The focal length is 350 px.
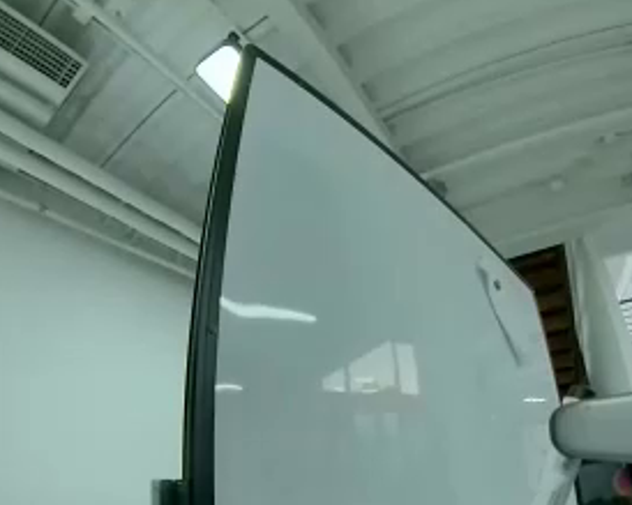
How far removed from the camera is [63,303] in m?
1.804

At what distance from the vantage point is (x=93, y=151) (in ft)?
6.849

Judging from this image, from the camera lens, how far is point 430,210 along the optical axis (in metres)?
0.723

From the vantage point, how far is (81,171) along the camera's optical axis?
171.5 centimetres

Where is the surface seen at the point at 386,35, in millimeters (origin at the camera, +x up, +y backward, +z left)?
(1047, -1594, -305)

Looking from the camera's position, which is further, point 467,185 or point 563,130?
point 467,185

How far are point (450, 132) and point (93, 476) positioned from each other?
9.066 feet

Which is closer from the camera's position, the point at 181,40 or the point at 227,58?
the point at 227,58

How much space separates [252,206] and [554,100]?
2150 mm

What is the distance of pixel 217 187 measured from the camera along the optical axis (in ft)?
1.129

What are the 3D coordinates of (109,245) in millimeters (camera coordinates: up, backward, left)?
(93, -2174, 1336)

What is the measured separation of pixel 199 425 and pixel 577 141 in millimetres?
2641

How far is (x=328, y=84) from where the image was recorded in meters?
1.616

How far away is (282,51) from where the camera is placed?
66.02 inches

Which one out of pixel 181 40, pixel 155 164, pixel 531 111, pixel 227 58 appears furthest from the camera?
pixel 155 164

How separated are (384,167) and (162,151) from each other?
189.3 cm

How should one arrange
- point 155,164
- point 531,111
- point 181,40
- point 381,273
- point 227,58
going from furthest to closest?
point 155,164
point 531,111
point 181,40
point 227,58
point 381,273

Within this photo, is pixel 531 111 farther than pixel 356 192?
Yes

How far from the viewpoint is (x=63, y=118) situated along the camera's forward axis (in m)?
1.873

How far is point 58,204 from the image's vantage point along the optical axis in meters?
1.931

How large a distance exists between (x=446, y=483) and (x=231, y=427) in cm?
32.7

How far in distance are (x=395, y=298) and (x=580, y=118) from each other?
2.174 meters

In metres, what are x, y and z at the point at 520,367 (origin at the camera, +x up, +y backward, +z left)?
(-0.273, -0.753, -0.516)
